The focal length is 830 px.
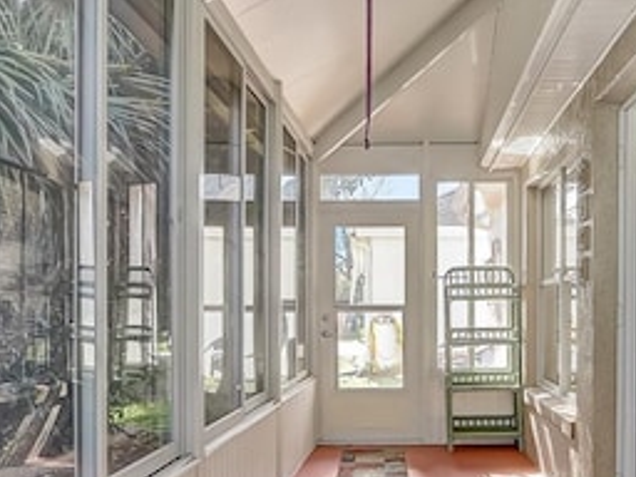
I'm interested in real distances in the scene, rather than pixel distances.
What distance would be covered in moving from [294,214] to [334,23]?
192cm

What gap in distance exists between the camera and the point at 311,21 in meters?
4.79

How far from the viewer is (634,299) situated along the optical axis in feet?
13.9

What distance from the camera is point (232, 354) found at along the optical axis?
454 centimetres

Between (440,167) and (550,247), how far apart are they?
4.51ft

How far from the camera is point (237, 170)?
461cm

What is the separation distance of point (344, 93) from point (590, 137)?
8.06 feet

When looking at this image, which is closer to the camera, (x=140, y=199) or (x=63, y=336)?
(x=63, y=336)

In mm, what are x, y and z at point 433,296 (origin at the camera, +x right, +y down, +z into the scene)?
(1027, 518, 7231)

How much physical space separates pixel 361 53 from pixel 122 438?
143 inches

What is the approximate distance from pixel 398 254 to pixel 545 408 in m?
2.16

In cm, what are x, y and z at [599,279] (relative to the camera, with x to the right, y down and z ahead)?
(150, 22, 429)

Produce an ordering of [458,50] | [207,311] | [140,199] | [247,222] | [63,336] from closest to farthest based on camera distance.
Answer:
[63,336] < [140,199] < [207,311] < [247,222] < [458,50]

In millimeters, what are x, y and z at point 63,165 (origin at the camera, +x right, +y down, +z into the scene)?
(-688, -196, 2367)

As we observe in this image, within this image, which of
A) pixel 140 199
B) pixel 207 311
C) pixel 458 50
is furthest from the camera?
pixel 458 50

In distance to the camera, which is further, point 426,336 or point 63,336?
point 426,336

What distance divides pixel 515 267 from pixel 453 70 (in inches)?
69.6

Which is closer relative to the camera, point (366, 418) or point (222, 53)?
point (222, 53)

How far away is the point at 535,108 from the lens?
504 cm

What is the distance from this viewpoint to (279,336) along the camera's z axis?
5.49 m

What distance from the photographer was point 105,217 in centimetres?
254

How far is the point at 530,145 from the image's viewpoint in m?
6.12

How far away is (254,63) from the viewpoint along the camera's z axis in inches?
187
